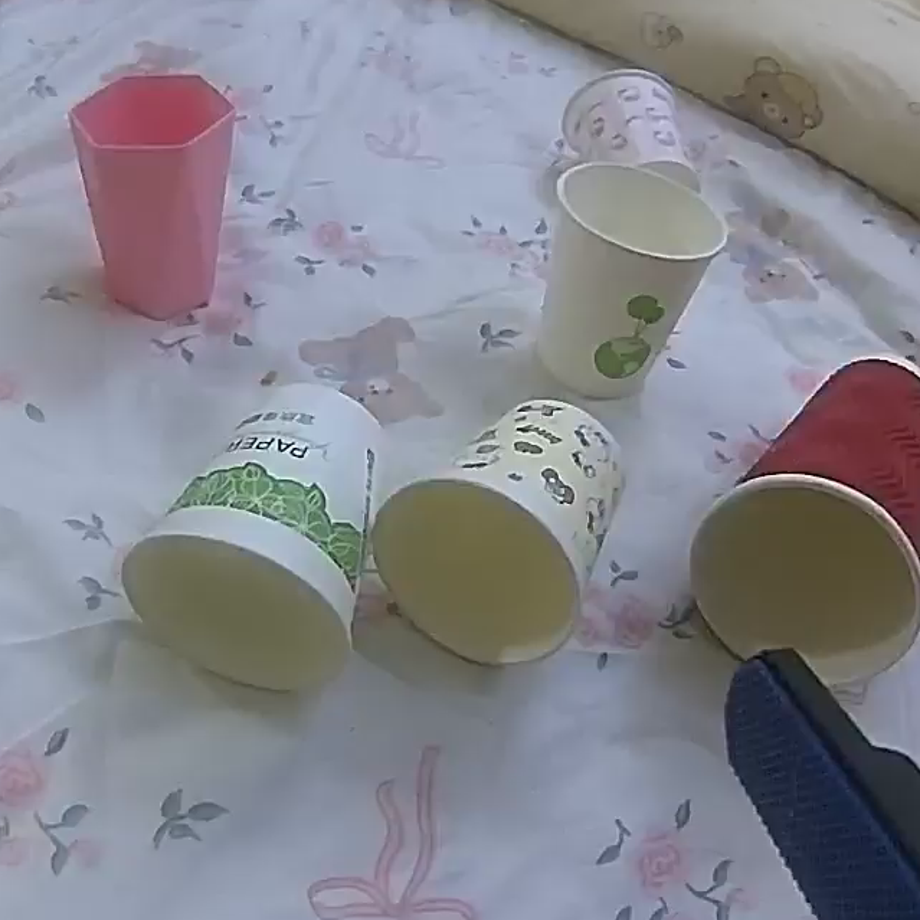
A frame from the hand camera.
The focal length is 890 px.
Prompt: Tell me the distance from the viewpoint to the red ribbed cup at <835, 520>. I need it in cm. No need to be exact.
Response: about 24 cm

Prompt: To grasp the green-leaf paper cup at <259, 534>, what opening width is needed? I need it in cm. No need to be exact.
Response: about 6 cm

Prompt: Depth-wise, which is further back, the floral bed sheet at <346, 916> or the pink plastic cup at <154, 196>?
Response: the pink plastic cup

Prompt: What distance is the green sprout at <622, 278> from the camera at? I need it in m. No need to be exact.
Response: about 0.32 m

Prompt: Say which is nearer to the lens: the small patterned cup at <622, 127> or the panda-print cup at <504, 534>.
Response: the panda-print cup

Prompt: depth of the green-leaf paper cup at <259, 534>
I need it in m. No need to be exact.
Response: about 0.24 m

